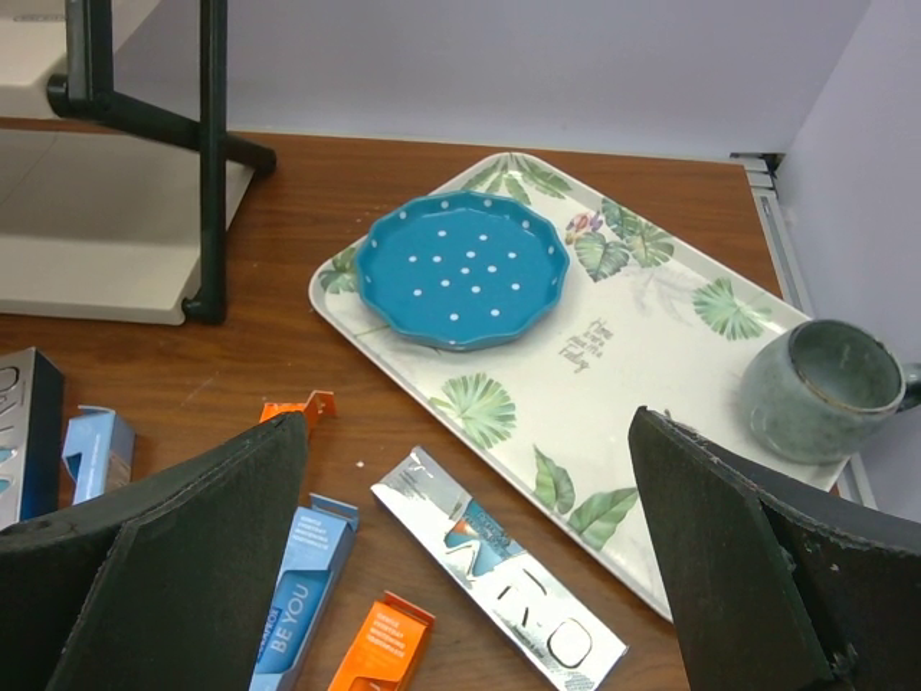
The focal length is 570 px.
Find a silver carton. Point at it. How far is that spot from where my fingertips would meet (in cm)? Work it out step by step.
Where the fingertips would meet: at (466, 422), depth ≈ 14.9 cm
Silver carton: at (502, 575), depth ≈ 35.5 cm
Ahead = object depth - fingertip depth = 35.5 - 14.9 = 20.6 cm
Right of the fingertips ≈ 2.1 cm
Down from the fingertips ≈ 12.1 cm
Total distance = sqrt(ahead^2 + right^2 + down^2) = sqrt(20.6^2 + 2.1^2 + 12.1^2) = 24.0 cm
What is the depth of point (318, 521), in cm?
38.0
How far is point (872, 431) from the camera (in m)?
0.385
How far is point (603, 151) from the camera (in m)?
0.702
